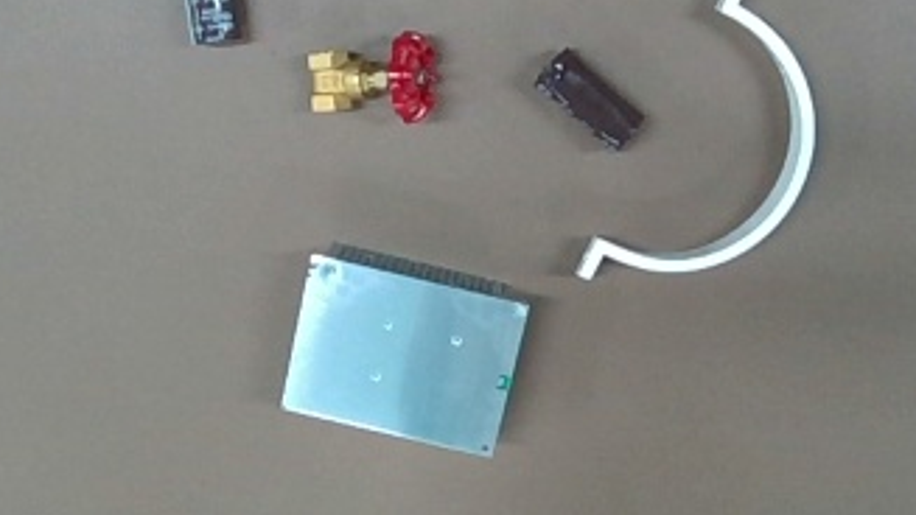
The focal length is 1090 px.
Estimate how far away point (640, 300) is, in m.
0.663
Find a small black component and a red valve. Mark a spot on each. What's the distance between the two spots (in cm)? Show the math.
Small black component: pixel (570, 79), depth ≈ 62.4 cm
Red valve: pixel (413, 76), depth ≈ 60.8 cm
Offset in the image plane ≈ 8.9 cm
Depth offset = 62.4 - 60.8 = 1.6 cm
Distance = √(offset in the image plane² + depth offset²) = √(8.9² + 1.6²) = 9.0 cm
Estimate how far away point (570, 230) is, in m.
0.659
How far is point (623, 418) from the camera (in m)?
0.677
